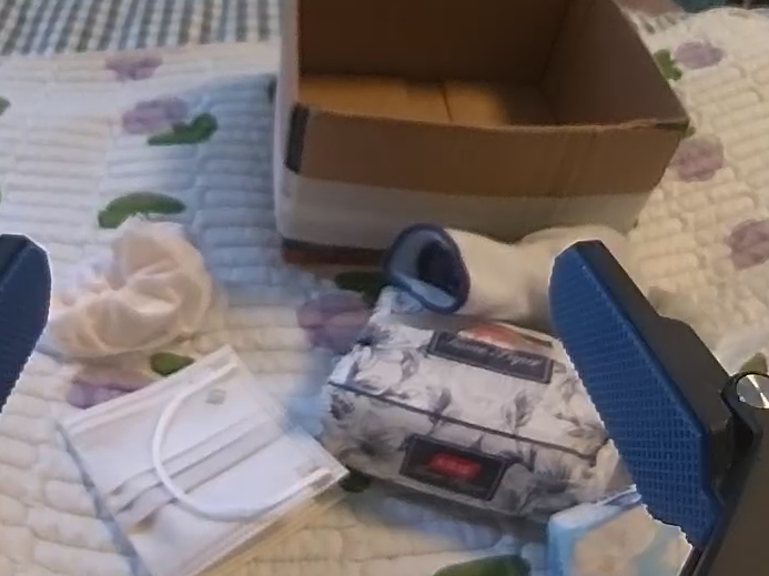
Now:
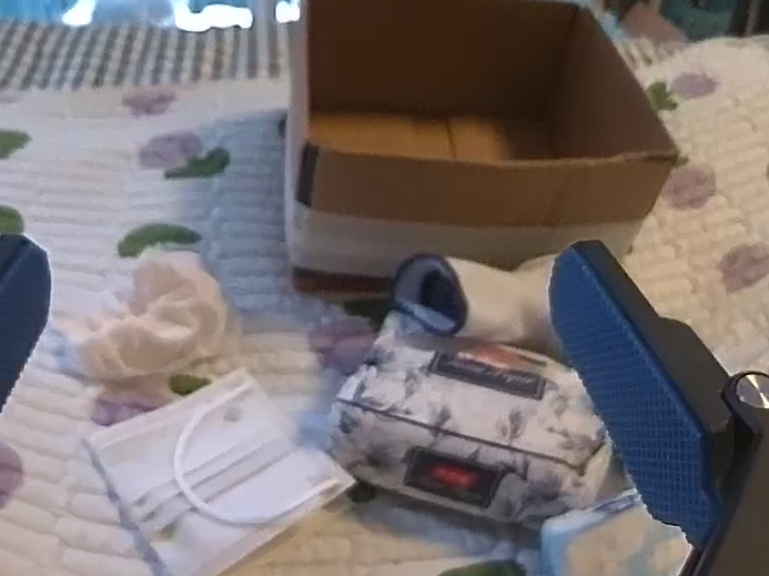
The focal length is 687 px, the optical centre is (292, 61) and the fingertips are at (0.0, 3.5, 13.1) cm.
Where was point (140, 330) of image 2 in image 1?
[118, 305]
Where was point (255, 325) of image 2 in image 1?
[241, 300]
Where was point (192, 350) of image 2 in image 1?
[173, 326]
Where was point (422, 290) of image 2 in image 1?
[419, 263]
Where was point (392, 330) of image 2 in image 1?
[387, 306]
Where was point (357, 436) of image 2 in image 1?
[350, 422]
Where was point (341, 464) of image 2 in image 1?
[332, 452]
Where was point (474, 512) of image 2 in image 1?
[476, 504]
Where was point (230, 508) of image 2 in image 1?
[212, 500]
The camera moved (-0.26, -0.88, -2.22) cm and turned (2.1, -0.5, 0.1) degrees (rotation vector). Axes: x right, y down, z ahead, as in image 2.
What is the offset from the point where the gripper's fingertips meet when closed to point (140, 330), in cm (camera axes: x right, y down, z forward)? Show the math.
Match in image 1: (118, 305)
Lens distortion: noticeable, but triangulation still works here
With the camera's turn undone = (118, 305) rotated by (-2.1, 0.5, -0.1) degrees = (122, 333)
Parallax in x = 122 - 140 = -18 px
Pixels from centre = 122 - 292 = -170 px
Depth = (focal length * move right - pixels from centre * move ahead) / parallax = (687 * (-0.26) - (-170) * (-2.22)) / (-18) = (-178.62 - 377.4) / (-18) = -556.02 / (-18) = 30.9 cm
Right of the camera ≈ -7.4 cm
Down from the camera ≈ 13.0 cm
From the fingertips = (right, down, depth) - fingertips = (-7.4, 13.0, 30.9) - (0.0, 3.5, 13.1) = (-7.4, 9.5, 17.8) cm
Between the fingers? no
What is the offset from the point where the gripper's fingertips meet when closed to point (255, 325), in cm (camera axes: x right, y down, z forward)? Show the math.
Match in image 1: (241, 300)
Lens distortion: small
With the camera's turn undone = (241, 300) rotated by (-2.1, 0.5, -0.1) degrees = (247, 329)
Parallax in x = 247 - 255 = -8 px, too small to triangulate
Estimated depth ≈ 35.8 cm
Right of the camera ≈ -2.0 cm
Down from the camera ≈ 14.5 cm
From the fingertips = (right, down, depth) - fingertips = (-2.0, 14.5, 35.8) - (0.0, 3.5, 13.1) = (-2.0, 11.0, 22.7) cm
Between the fingers? no
